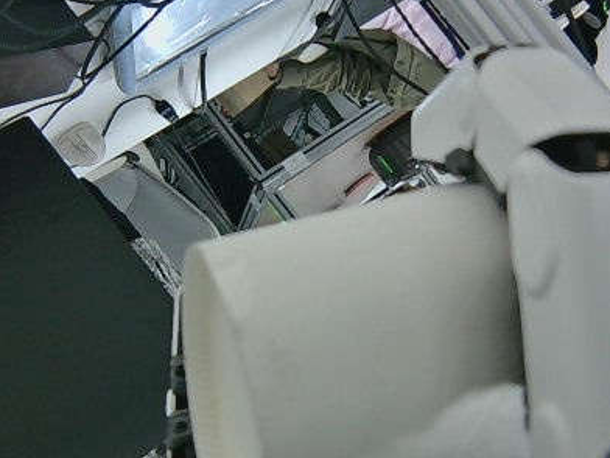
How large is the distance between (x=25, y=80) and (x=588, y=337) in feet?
2.26

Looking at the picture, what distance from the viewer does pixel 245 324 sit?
0.10 m

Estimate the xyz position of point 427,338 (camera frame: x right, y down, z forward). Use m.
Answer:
(0.018, 0.016, 0.102)

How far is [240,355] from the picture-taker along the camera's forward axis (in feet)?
0.34

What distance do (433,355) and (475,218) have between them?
2.3 cm

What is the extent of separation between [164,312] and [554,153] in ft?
1.81

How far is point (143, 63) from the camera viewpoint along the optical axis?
0.89 m

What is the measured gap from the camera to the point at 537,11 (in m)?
0.56

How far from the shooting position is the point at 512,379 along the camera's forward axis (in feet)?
0.34

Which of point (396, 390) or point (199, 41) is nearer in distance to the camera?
point (396, 390)

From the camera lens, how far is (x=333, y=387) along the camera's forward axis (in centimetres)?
10.0

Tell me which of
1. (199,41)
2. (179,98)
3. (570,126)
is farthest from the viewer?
(179,98)

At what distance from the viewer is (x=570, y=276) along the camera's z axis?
85 mm

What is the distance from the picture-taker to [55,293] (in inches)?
24.29

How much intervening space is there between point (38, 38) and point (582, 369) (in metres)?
0.67

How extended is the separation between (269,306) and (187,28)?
83.1 centimetres

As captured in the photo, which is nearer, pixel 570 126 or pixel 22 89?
pixel 570 126

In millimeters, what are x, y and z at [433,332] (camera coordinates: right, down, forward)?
(18, 15, 102)

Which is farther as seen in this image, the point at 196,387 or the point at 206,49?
the point at 206,49

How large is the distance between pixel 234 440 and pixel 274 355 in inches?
0.67

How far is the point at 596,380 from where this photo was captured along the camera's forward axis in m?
0.08

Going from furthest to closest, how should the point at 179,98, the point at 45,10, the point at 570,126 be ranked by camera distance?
the point at 179,98, the point at 45,10, the point at 570,126

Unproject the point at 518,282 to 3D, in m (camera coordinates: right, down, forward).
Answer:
(0.029, 0.007, 0.096)
